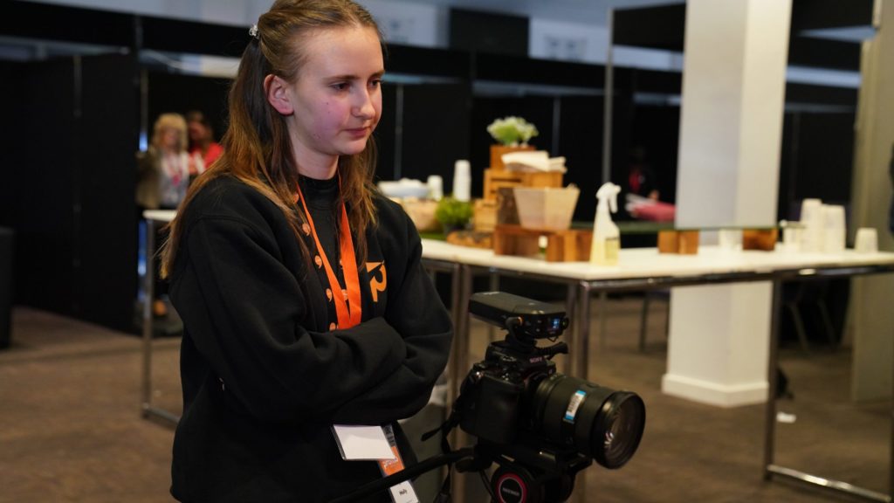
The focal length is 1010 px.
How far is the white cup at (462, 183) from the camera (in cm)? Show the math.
Edge pixels: (463, 159), (461, 201)
Actual size: about 18.5 cm
Size in pixels = sqrt((463 - 461)^2 + (201 - 159)^2) = 42 px
Distance from the camera = focal length * actual size / size in pixels = 1010 * 18.5 / 42 = 444.9 cm
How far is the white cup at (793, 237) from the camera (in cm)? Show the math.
Edge pixels: (792, 221), (792, 250)
Actual size: about 11.8 cm
Size in pixels = 250 - 221 = 29 px
Distance from the camera = focal length * actual size / size in pixels = 1010 * 11.8 / 29 = 411.0 cm
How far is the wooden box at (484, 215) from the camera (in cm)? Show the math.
Edge pixels: (484, 199), (484, 232)
Actual size: about 12.2 cm
Size in pixels = 232 - 199 = 33 px
Distance from the camera = focal length * actual size / size in pixels = 1010 * 12.2 / 33 = 373.4 cm
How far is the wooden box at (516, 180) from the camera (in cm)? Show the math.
Edge pixels: (483, 182), (563, 185)
Actual size: about 27.1 cm
Size in pixels = sqrt((563 - 483)^2 + (185 - 182)^2) = 80 px
Distance from the camera = focal length * actual size / size in pixels = 1010 * 27.1 / 80 = 342.1 cm
